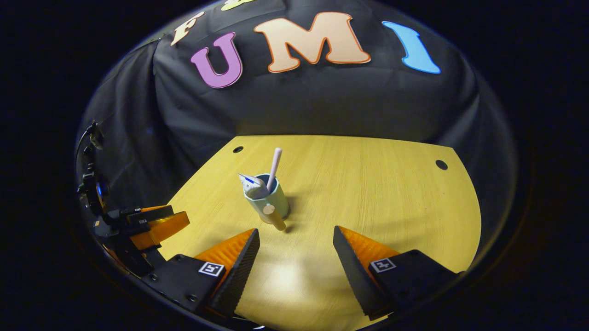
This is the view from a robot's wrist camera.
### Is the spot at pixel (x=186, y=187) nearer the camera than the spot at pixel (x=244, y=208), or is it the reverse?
the spot at pixel (x=244, y=208)

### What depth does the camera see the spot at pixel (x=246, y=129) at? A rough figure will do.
679 millimetres

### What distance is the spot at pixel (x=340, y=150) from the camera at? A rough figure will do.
532 millimetres

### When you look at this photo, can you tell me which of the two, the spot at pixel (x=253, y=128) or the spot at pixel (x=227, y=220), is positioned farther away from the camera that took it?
the spot at pixel (x=253, y=128)

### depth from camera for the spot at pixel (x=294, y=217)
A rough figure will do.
372 millimetres

